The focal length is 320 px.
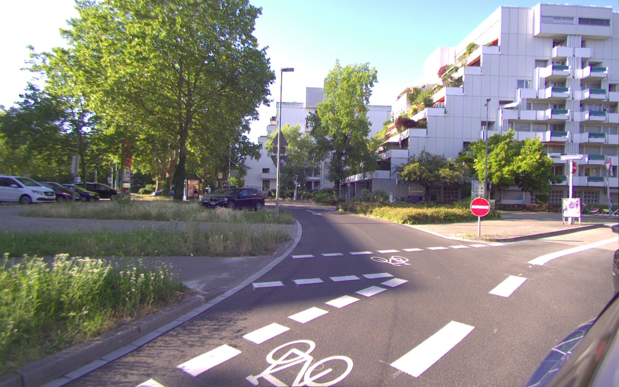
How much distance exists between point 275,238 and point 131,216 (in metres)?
8.56

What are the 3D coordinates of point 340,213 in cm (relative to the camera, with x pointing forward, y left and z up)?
(2053, -227, -148)

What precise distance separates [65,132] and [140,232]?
96.7ft

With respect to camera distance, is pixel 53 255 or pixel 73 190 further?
pixel 73 190

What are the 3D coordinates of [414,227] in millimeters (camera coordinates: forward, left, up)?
(12979, -4405, -1458)

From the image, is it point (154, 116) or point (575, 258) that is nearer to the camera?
point (575, 258)

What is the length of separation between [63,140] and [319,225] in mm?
25977

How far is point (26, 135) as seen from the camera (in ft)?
88.6

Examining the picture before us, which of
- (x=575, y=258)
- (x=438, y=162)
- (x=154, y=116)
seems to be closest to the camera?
(x=575, y=258)

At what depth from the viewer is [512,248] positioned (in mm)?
8417

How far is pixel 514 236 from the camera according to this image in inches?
392

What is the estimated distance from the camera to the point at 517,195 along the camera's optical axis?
45.1 metres

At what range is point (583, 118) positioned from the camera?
42.1m

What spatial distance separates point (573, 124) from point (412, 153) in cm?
2132

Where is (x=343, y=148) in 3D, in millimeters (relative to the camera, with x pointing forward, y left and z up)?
(38673, -4660, 4793)

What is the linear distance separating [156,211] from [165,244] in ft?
26.6

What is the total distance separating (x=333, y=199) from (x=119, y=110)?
2436 cm

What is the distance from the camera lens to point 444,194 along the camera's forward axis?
139 ft

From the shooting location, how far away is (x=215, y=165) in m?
61.7

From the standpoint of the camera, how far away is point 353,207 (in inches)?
879

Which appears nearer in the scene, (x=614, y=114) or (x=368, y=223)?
(x=368, y=223)

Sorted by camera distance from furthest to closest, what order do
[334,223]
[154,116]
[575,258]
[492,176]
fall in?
[492,176] → [154,116] → [334,223] → [575,258]

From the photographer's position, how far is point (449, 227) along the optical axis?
508 inches
